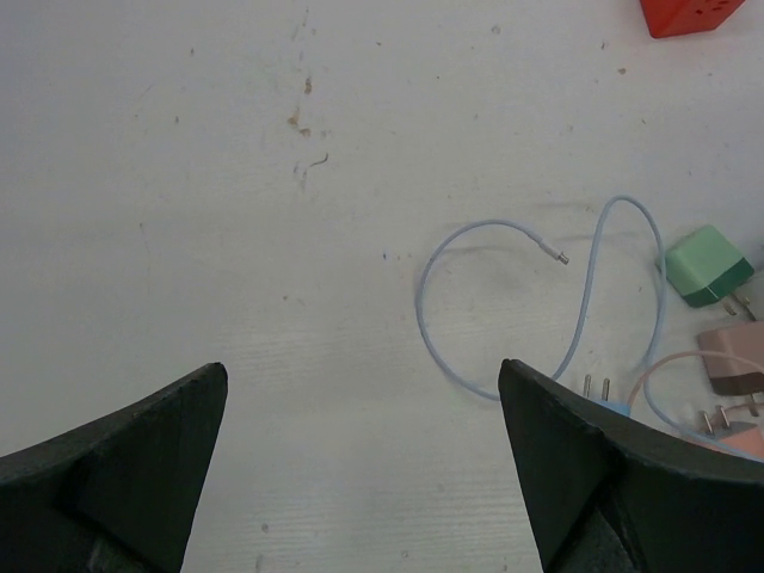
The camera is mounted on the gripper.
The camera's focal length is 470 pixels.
gripper opening for the green plug:
1.8 in
the green plug depth value:
12.3 in
